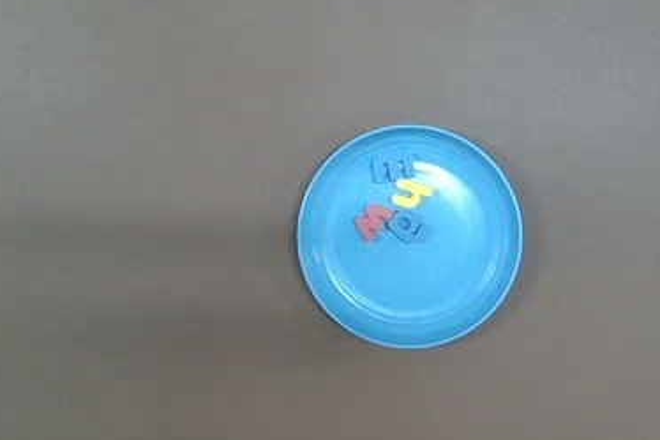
1. Would a ruler show the blue plate at (408, 221) as wider than 42 centimeters? Write 1 for yes and 0 for no.
0
2. What distance separates the blue plate at (408, 221) from the camera (centimeters)?
61.4
